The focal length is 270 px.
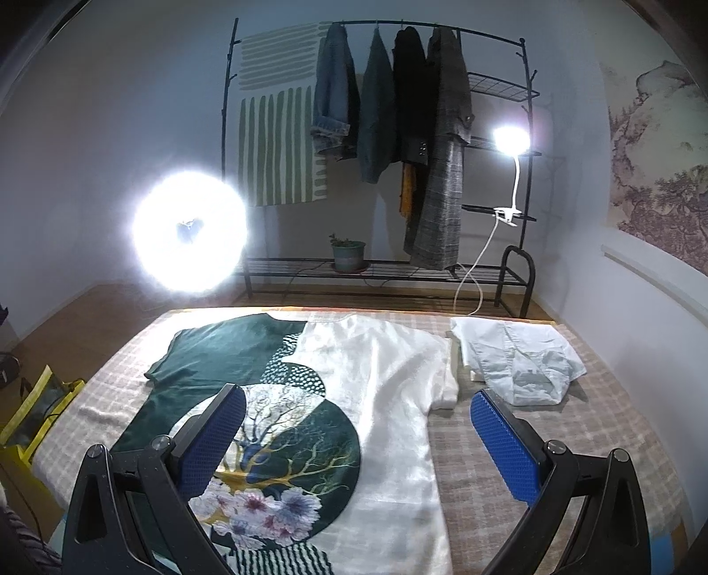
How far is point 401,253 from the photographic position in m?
1.591

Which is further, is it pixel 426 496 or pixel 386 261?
pixel 386 261

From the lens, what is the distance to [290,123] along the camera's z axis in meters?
0.940

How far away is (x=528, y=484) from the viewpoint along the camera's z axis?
0.194 ft

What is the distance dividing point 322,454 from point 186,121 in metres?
1.792

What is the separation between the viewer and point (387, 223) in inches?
59.67

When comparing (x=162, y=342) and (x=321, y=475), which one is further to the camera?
(x=162, y=342)

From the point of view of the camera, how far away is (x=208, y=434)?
0.077 m

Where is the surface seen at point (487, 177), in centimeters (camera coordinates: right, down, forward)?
(76.5, -75.5, 132.2)

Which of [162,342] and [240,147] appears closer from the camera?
[162,342]

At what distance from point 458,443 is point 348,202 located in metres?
1.404

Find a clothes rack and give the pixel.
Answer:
(425, 24)

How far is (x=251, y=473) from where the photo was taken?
272 mm

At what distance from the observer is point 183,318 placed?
655mm

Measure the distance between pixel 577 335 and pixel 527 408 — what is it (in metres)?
1.128

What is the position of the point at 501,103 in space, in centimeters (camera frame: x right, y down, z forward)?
(83.1, -116.9, 106.1)

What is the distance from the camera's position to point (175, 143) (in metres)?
1.129

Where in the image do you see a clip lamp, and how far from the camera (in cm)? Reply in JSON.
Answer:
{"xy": [511, 142], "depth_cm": 70.1}

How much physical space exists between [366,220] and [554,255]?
117.3cm
